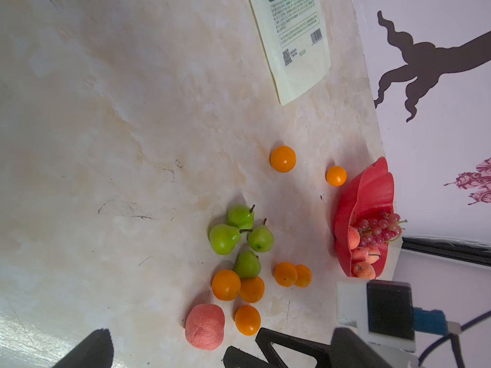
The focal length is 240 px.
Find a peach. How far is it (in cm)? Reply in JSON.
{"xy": [361, 269], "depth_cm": 47.5}
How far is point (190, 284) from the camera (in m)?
0.26
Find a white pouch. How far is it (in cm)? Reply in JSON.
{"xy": [291, 24], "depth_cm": 30.9}
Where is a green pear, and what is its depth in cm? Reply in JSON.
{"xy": [248, 266], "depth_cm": 28.7}
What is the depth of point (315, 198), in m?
0.42
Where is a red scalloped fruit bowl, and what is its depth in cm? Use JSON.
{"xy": [368, 194], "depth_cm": 54.5}
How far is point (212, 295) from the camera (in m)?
0.28
